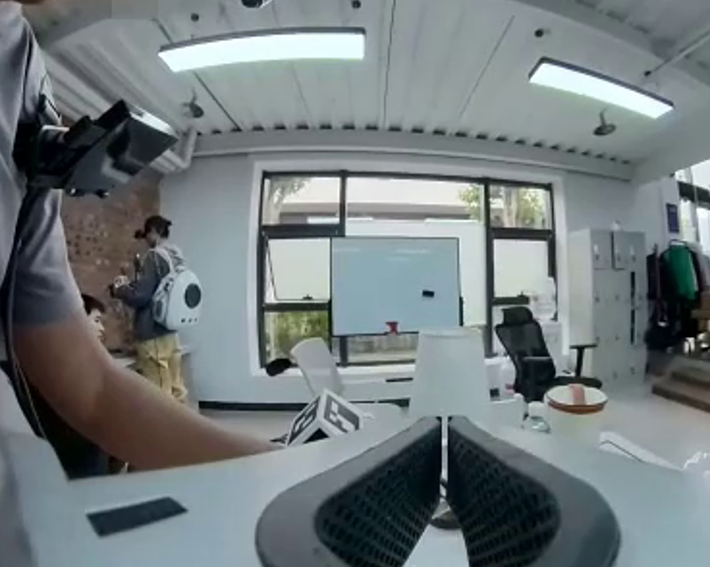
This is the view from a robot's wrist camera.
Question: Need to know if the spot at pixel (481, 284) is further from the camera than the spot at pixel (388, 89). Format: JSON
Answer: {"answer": true}

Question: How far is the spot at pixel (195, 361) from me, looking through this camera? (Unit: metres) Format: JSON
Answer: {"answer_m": 3.18}

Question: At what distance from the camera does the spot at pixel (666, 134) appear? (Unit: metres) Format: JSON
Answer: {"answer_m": 1.77}

